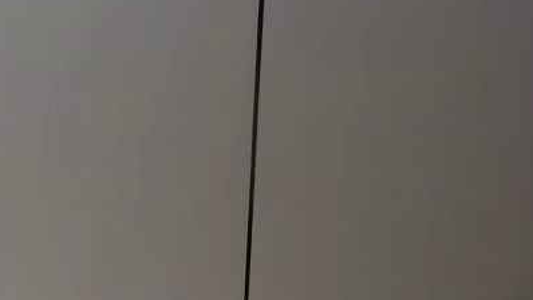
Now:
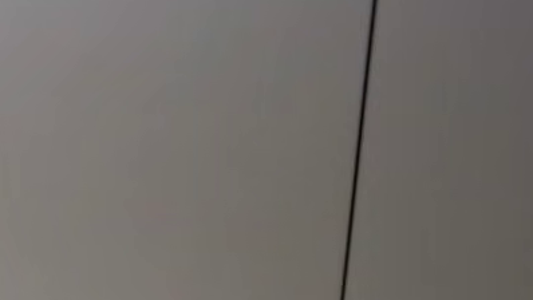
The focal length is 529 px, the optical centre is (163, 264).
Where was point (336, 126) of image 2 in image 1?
[232, 113]
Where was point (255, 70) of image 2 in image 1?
[149, 57]
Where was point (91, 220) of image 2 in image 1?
out of view
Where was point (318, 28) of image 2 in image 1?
[209, 15]
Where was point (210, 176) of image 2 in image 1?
[111, 165]
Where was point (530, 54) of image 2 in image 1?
[405, 43]
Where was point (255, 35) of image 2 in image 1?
[147, 21]
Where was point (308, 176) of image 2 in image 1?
[208, 163]
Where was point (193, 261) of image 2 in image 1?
[98, 253]
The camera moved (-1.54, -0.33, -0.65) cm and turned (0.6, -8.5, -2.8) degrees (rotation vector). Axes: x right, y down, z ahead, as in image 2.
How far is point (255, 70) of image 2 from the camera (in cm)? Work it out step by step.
In image 1: (149, 57)
Lens distortion: small
Without the rotation = (149, 57) rotated by (-0.6, 8.5, 2.8) degrees = (238, 63)
Disparity in x = 238 − 255 = -17 px
Pixels from centre = 238 − 163 = 75 px
Depth = (focal length × move right − pixels from centre × move ahead) / disparity = (529 × (-1.54) − 75 × (-0.65)) / (-17) = (-814.66 − (-48.75)) / (-17) = -765.91 / (-17) = 45.1 cm
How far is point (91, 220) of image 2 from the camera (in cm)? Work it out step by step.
In image 1: out of view, so can't triangulate
Estimated depth ≈ 52.3 cm
